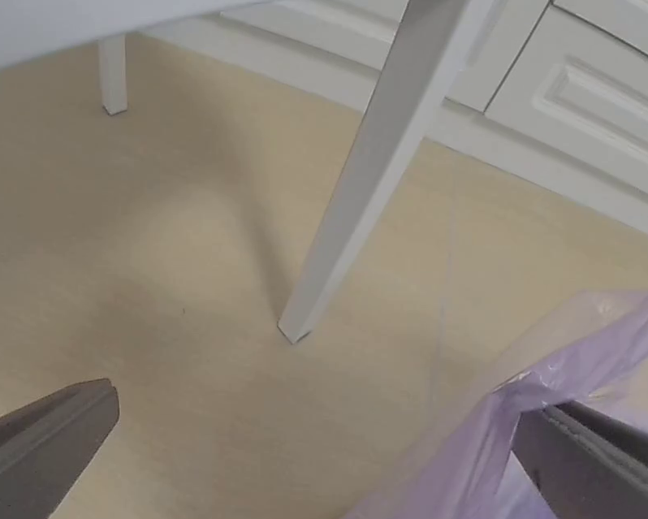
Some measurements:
**Question:** How far into the scene is pixel 460,4, counting from the camera? In m, please. Number only.
**Answer:** 0.130

**Question:** what depth is pixel 421,67 at
In m, please. Number only.
**Answer:** 0.157

**Question:** From where this photo was taken, how far away is pixel 215,25? In m, please. Number only.
**Answer:** 0.549

**Question:** Along the viewing direction, how far away is pixel 157,172? In m, please. Number only.
**Answer:** 0.462

**Question:** I need to know: is pixel 205,378 nearer the camera than pixel 454,58 is? (Y/N)
**Answer:** N

